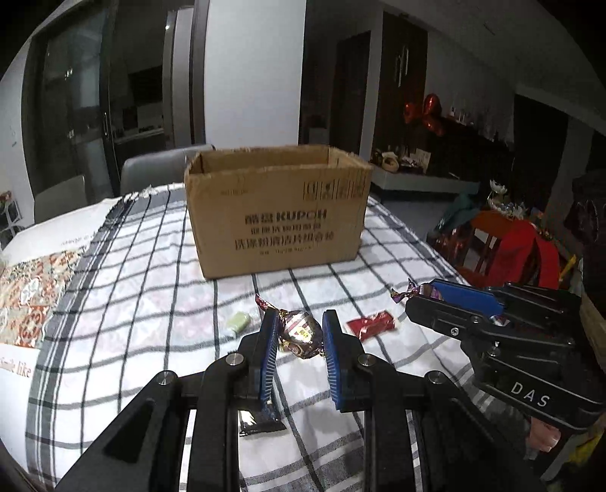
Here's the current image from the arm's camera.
- What is the distance between the camera and the red sachet @ 371,324?
- Estimated at 9.7 inches.
- How much more distant from the viewpoint is point 385,87 than the brown foil-wrapped candy @ 301,333?
- by 69.5 inches
- What distance separates the red sachet @ 371,324 from the checked tablecloth @ 133,302?
- approx 12.5 inches
- How far off is the brown foil-wrapped candy @ 301,333 from the small green sweet @ 239,321?
- Estimated: 6.0 inches.
- is the checked tablecloth @ 133,302 closer than 7 inches to the camera
- No
- Estimate, in the real 3D scene, the distance from the open cardboard box @ 278,212 to point 108,233.
- Looks like 17.4 inches.
- Measure how far point 361,85 and point 208,324 are from each other.
- That's roughly 119.8 inches.
- I want to know how far point 431,274 is from the camera.
- The camera is 13.6 inches from point 431,274.
